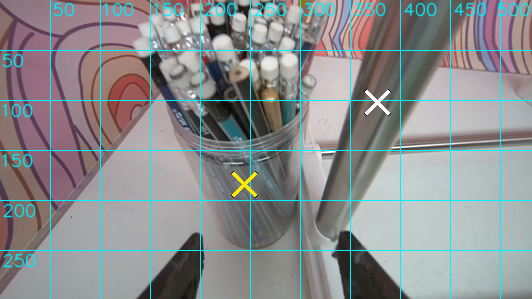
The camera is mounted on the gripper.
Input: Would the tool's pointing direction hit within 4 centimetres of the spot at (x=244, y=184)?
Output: Yes
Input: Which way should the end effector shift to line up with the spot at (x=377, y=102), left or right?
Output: I'd say right.
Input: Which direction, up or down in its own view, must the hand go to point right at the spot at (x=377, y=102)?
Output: Up, in the camera frame.
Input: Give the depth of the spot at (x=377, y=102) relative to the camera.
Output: Approximately 7.6 centimetres.
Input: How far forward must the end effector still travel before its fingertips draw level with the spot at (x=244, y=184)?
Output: 3.8 centimetres in the pointing direction.
